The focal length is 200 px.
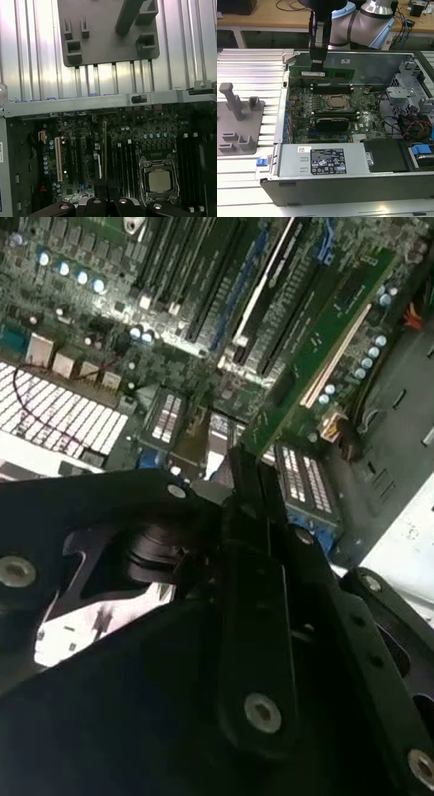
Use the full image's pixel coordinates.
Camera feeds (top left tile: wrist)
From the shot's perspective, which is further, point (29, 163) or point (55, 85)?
point (55, 85)

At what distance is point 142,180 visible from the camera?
0.401m

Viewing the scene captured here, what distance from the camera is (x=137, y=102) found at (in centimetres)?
25.7

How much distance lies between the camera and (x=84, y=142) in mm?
394

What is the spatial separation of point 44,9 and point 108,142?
0.316m

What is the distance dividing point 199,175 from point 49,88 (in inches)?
14.18

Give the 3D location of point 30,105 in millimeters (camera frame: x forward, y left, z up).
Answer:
(241, 97, 4)

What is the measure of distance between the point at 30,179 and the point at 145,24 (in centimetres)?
38.5

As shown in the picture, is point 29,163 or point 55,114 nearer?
point 55,114

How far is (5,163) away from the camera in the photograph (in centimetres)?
23.9

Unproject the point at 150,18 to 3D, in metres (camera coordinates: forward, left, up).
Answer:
(0.416, -0.087, 0.186)

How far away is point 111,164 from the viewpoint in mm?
397

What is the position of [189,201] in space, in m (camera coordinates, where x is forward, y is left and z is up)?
(0.407, -0.165, -0.189)

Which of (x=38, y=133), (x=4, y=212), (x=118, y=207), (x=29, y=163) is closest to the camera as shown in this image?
(x=118, y=207)

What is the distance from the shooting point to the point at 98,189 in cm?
13.8

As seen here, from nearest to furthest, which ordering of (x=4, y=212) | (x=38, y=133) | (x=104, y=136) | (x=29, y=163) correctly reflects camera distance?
(x=4, y=212) → (x=29, y=163) → (x=38, y=133) → (x=104, y=136)

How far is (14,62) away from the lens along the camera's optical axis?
406 mm

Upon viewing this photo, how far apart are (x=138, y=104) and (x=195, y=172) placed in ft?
0.826

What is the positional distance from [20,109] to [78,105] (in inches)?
2.88

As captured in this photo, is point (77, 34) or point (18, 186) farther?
point (77, 34)

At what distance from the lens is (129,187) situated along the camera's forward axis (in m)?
0.398

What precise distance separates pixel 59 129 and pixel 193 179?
0.956 ft

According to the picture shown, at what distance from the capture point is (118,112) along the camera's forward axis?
0.404 m
